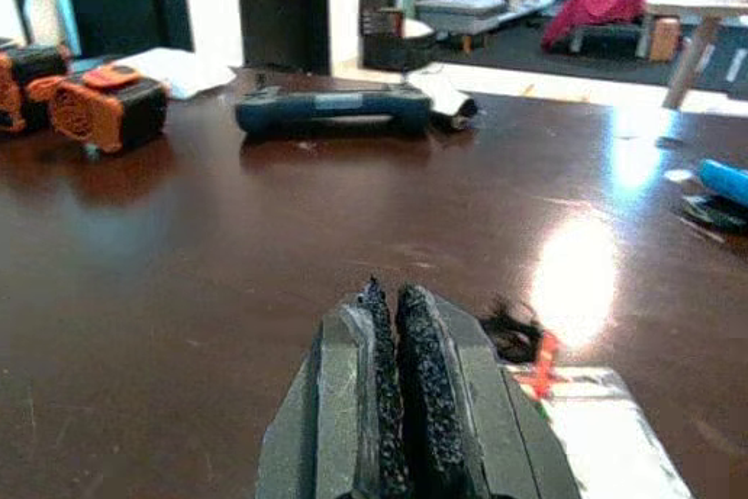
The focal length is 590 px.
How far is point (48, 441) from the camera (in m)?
0.25
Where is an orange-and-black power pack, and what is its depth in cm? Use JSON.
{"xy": [5, 71], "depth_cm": 58.8}
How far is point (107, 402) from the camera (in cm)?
26.8
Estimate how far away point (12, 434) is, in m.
0.25
